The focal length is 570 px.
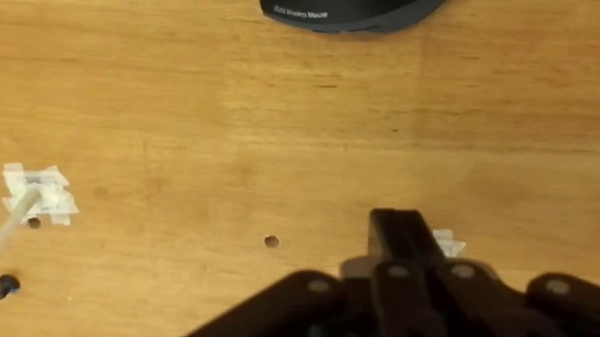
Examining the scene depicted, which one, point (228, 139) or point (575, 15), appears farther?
point (228, 139)

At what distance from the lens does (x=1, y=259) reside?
0.394m

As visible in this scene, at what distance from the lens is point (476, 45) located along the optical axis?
1.004 ft

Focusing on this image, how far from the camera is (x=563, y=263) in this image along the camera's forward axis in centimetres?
36.2

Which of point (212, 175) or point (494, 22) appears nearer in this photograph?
point (494, 22)

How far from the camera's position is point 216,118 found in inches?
13.19

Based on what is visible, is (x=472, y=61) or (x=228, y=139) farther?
(x=228, y=139)

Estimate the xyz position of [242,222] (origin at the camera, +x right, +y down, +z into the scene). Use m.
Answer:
(-0.037, 0.035, 0.366)

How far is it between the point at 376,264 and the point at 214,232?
25.2 cm

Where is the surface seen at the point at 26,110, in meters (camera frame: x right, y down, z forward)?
(-0.164, -0.035, 0.341)

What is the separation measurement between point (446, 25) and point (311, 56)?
7.3cm

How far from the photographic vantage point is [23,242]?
1.267 ft

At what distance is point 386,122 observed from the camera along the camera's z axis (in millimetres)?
329

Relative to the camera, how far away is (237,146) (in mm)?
342

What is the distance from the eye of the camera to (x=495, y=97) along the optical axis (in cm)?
31.8

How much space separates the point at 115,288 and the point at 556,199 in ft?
0.971

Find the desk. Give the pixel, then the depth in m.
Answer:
(528,103), 0.318 m
